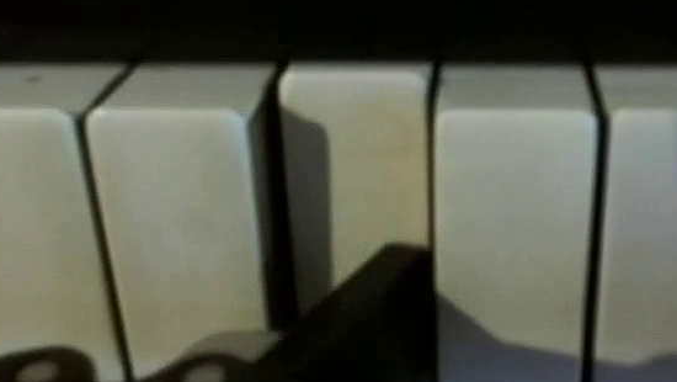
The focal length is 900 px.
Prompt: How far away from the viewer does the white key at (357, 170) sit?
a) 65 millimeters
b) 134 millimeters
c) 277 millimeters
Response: b

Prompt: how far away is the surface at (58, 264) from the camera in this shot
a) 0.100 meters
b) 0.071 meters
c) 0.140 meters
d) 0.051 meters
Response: c

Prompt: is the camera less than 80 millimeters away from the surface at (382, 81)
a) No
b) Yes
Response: a

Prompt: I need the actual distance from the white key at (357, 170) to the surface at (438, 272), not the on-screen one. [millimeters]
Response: 19 millimeters

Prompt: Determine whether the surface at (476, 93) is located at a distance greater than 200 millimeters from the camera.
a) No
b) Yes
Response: a

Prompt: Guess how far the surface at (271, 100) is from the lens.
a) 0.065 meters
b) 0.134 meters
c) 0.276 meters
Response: b

